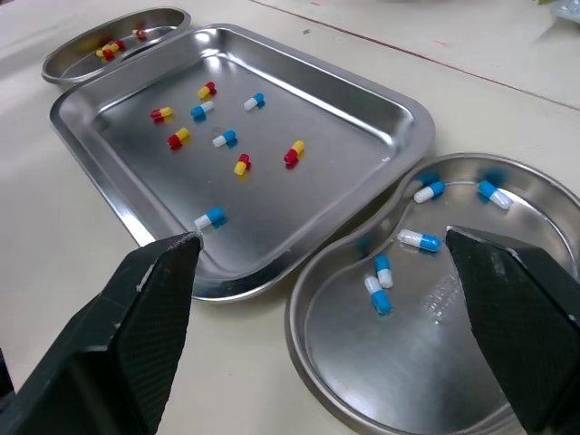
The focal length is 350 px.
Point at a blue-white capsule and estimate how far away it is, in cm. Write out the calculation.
Location: (486, 188)
Edge pixels: (480, 184), (510, 205)
Span in the image = √((510 - 480)² + (205 - 184)²) = 37 px
Physical span ≈ 2.1 cm
Distance from the camera = focal length × physical span / span in the image = 350 × 2.1 / 37 = 19.9 cm
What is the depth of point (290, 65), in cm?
32.6
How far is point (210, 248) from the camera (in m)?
0.224
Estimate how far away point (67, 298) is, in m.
0.213
